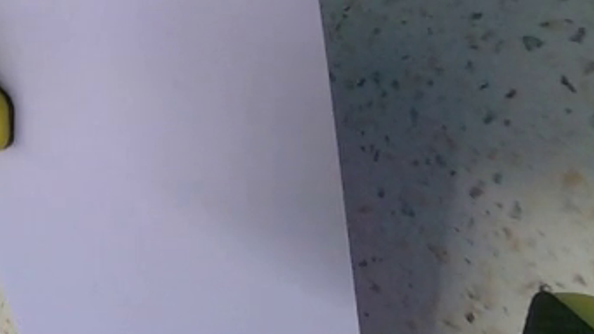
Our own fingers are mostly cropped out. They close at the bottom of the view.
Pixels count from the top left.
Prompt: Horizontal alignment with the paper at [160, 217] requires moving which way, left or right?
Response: left

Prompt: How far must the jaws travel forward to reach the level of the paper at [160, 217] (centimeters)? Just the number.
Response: 4.0

